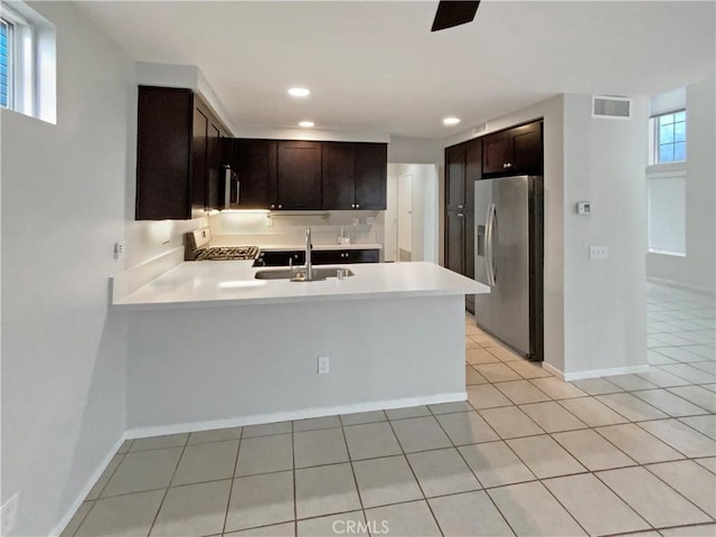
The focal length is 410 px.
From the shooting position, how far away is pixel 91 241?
1964 mm

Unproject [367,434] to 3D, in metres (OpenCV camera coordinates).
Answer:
(0.06, 1.01, 2.49)

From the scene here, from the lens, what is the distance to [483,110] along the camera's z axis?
12.6ft

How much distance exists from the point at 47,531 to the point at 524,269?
11.8 ft

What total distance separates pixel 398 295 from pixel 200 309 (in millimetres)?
1225

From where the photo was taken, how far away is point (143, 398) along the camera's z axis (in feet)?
8.15

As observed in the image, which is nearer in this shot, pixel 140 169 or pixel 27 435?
pixel 27 435

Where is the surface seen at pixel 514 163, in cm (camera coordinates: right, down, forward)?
(152, -102, 398)

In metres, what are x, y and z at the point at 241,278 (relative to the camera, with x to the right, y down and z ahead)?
(-0.85, 0.07, 2.95)

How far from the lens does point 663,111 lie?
752 cm

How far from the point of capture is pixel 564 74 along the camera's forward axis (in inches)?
110

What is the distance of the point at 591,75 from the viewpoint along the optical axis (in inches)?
110

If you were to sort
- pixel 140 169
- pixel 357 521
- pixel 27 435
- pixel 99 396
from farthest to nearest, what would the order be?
pixel 140 169
pixel 99 396
pixel 357 521
pixel 27 435

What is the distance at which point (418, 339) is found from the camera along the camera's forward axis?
9.37ft

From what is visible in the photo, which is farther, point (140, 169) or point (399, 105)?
point (399, 105)

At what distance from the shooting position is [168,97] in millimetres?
2602

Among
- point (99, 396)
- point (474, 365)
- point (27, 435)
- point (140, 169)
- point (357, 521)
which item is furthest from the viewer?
point (474, 365)

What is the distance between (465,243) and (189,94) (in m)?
3.53

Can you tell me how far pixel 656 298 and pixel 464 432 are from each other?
5.67 metres

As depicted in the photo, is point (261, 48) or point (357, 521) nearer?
point (357, 521)

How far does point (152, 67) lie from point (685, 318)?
251 inches

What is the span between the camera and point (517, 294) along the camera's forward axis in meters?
3.83

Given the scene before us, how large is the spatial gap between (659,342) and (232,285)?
435cm
